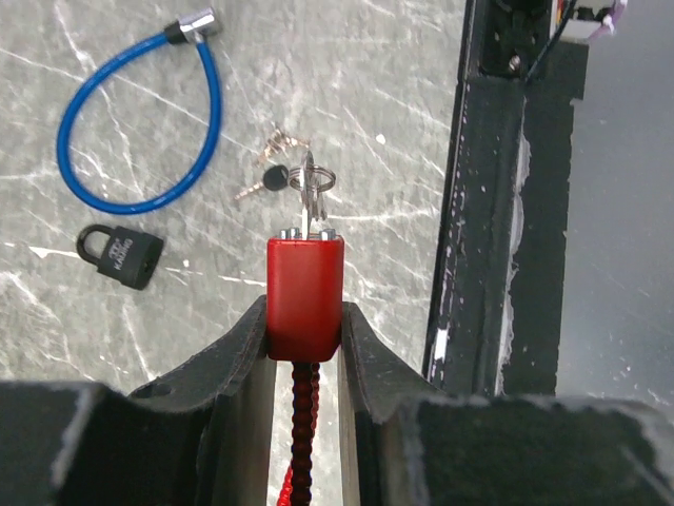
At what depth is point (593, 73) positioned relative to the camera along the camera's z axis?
48.9 centimetres

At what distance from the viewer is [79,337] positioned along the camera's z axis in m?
0.465

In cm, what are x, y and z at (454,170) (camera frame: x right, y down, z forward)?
(12.4, -8.8, 48.4)

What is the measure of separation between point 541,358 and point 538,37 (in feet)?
1.119

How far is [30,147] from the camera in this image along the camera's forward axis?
507 millimetres

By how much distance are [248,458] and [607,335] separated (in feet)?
1.469

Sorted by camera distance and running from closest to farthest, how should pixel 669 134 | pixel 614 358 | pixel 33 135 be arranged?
pixel 614 358, pixel 669 134, pixel 33 135

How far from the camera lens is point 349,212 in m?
0.476

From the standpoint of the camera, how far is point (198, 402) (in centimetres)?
6.9

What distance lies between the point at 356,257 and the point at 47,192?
349 mm

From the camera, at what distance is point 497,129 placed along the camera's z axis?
48.4 centimetres

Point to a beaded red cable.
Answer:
(303, 422)

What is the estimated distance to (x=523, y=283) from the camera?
1.480ft

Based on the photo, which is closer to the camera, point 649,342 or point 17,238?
point 649,342

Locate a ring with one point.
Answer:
(329, 173)

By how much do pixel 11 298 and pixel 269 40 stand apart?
1.312ft

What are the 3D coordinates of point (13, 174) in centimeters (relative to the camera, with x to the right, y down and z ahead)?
(-36.5, -8.8, 50.2)

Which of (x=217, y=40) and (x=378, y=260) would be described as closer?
(x=378, y=260)

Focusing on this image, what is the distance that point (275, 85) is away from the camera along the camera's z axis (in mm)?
507
